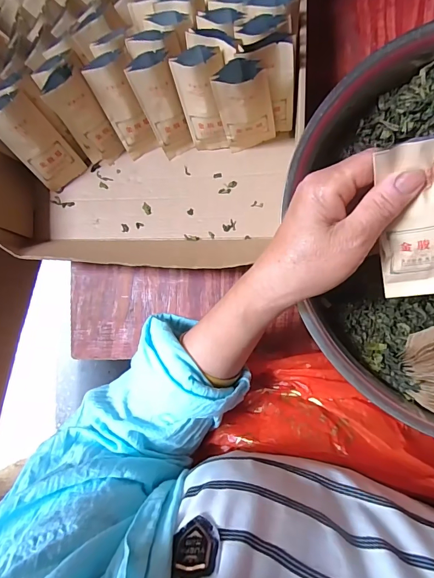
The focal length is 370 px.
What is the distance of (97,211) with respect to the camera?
437 mm

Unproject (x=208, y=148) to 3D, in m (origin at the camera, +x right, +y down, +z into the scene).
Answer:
(-0.010, -0.161, 0.420)

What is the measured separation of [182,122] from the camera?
0.389 metres

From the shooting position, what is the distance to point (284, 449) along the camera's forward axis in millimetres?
314

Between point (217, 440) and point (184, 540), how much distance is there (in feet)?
0.428

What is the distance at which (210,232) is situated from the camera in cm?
41.5

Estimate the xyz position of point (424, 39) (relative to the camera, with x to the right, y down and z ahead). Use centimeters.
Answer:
(17.0, -20.5, 30.6)

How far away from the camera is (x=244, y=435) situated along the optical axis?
32.7cm

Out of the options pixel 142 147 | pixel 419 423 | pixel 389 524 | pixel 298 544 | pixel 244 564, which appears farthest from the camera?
pixel 142 147

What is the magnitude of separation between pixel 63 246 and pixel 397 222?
0.328m

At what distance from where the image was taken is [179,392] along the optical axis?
284 millimetres

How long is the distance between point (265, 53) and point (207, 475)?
340 mm

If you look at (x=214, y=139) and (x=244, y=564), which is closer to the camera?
(x=244, y=564)

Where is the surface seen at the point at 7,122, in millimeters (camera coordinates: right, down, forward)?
(-202, -161, 349)

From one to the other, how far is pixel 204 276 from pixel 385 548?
278 millimetres

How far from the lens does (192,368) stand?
11.20 inches

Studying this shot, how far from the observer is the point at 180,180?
424 millimetres

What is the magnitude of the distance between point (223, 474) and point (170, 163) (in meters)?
0.331

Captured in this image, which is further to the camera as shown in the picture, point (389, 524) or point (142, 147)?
point (142, 147)

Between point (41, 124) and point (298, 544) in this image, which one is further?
point (41, 124)

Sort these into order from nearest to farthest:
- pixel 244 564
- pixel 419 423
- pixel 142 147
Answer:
pixel 244 564 < pixel 419 423 < pixel 142 147

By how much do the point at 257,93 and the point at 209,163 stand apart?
109mm

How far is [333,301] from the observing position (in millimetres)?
352
